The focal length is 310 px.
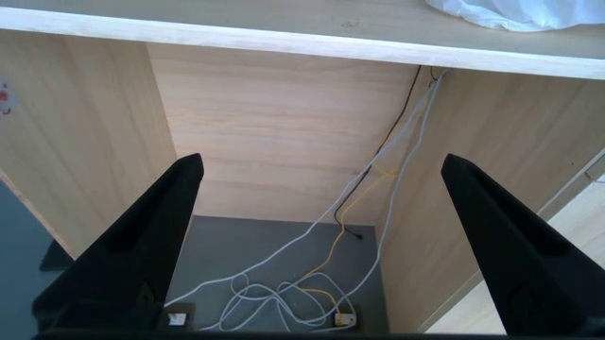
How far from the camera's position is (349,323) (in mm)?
1057

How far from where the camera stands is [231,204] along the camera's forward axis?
4.025 feet

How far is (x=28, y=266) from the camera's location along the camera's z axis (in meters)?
1.060

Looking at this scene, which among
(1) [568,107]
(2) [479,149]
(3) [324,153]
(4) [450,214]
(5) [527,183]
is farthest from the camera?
(3) [324,153]

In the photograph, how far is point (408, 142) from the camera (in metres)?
0.962

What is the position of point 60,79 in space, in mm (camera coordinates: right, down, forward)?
(-405, -163, 526)

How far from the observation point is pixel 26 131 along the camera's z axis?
1.531 feet

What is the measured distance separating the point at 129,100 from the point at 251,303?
73.8cm

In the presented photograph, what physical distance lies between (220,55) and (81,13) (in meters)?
0.589

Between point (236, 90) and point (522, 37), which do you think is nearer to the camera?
point (522, 37)

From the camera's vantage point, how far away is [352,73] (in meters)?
0.825

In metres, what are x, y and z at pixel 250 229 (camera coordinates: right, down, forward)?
(-0.213, 0.204, 1.253)

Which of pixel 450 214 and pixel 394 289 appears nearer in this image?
pixel 450 214

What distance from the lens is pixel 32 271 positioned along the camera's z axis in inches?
41.39

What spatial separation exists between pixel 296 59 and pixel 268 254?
0.716 meters

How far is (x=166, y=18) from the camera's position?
0.256m

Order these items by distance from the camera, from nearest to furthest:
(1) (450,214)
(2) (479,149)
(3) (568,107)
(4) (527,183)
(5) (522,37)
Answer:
(5) (522,37) → (3) (568,107) → (4) (527,183) → (2) (479,149) → (1) (450,214)

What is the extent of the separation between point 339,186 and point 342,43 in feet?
2.953

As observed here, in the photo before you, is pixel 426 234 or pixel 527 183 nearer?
pixel 527 183

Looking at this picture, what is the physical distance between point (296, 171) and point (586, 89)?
78.0cm

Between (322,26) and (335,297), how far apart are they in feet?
3.295

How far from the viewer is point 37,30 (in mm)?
255

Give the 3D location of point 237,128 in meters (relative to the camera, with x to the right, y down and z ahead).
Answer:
(-0.201, -0.146, 0.962)
